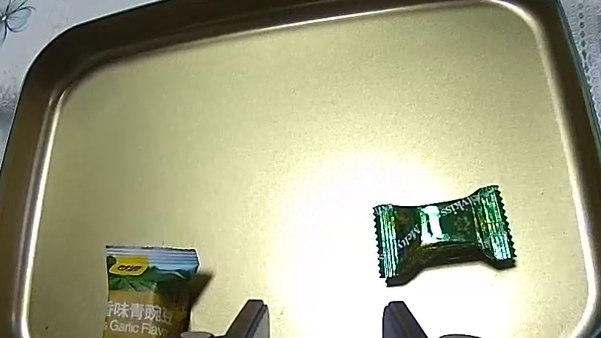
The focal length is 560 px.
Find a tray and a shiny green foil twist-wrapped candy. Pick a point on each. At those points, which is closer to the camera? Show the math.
Tray: pixel (241, 124), depth ≈ 29.0 cm
Shiny green foil twist-wrapped candy: pixel (468, 228), depth ≈ 22.4 cm
Depths: 22.4 < 29.0
Closer: shiny green foil twist-wrapped candy
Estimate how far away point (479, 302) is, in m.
0.223
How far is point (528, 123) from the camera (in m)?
0.252
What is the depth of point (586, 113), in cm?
21.5
